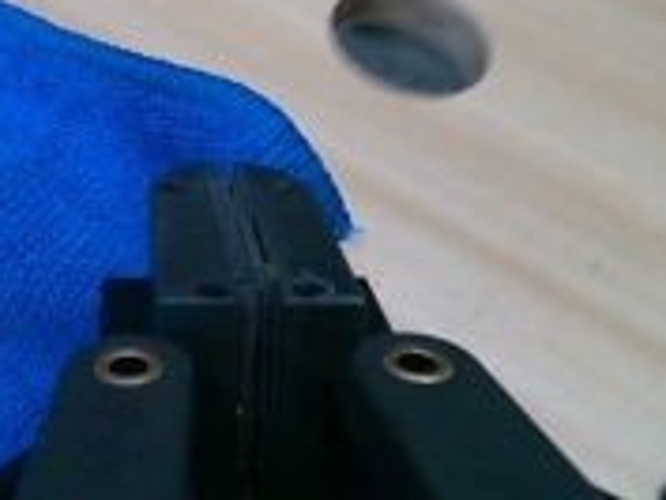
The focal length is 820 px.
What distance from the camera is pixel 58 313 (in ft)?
0.551

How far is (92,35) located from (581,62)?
0.151m

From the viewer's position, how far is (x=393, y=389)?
7.0 cm

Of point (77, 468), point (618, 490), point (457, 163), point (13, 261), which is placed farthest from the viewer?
point (457, 163)

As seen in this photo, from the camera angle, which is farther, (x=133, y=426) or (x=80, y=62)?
(x=80, y=62)

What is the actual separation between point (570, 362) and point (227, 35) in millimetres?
127

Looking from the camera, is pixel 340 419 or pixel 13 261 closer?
pixel 340 419

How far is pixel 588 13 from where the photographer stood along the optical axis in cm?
28.5

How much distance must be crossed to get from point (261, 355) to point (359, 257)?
129 mm

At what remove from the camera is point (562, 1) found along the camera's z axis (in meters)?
0.285

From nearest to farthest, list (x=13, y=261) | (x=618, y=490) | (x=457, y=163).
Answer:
(x=13, y=261)
(x=618, y=490)
(x=457, y=163)

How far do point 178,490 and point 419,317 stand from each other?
152 millimetres

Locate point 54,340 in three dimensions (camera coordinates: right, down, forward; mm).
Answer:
(-58, 19, 166)

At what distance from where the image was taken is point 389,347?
7.6 centimetres

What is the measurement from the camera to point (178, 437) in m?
0.062

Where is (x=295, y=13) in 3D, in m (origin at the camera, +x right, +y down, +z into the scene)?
(-0.012, -0.074, 0.252)

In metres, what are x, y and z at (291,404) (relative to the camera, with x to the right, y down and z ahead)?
(-0.004, 0.015, 0.082)

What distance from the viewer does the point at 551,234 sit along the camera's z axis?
0.753ft

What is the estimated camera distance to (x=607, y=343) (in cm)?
21.6

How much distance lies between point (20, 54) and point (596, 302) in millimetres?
159

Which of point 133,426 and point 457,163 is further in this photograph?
point 457,163

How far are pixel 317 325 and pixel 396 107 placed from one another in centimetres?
16.8

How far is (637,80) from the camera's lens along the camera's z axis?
0.893ft
